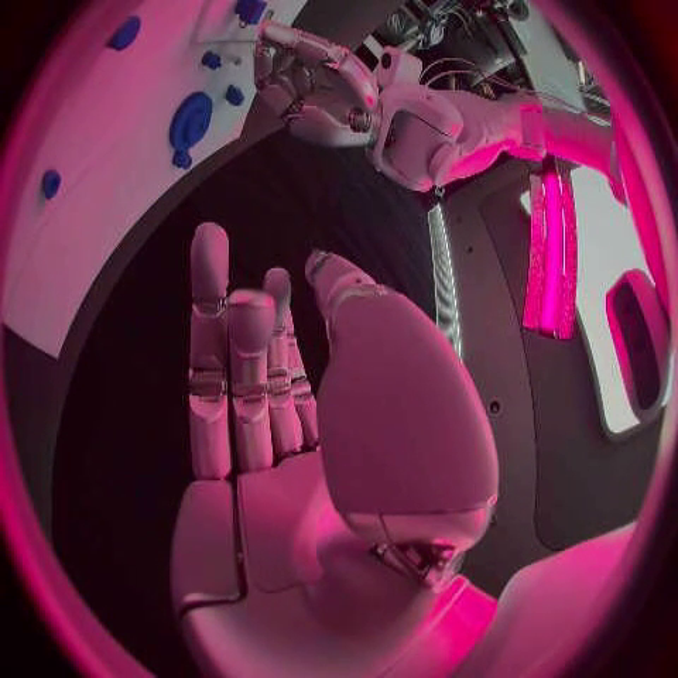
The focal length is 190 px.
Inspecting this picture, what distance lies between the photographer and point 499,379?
0.993 m

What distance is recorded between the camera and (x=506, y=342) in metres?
1.027

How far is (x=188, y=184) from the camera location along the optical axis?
0.659ft

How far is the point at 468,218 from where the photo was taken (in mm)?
1634

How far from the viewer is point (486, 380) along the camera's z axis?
1.058 meters

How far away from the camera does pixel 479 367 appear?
1130mm

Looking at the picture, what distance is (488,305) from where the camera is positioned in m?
1.226
